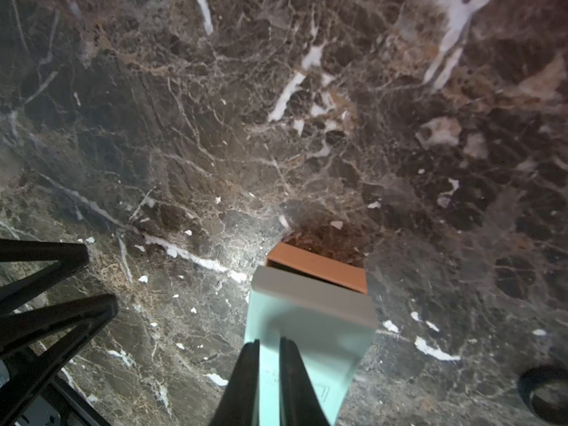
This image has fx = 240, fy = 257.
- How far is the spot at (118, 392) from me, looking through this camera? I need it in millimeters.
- The spot at (118, 392) sits about 203 millimeters away.
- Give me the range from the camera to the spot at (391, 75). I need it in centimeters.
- The camera is 11.3 centimeters from the spot at (391, 75).
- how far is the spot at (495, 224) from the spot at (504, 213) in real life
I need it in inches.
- About 0.2 inches apart.
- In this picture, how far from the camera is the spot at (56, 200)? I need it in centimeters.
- I'd estimate 17.9 centimeters.
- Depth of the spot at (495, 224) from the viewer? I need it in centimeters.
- 11.4 centimeters from the camera.
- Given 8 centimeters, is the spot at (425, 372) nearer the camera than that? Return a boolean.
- False
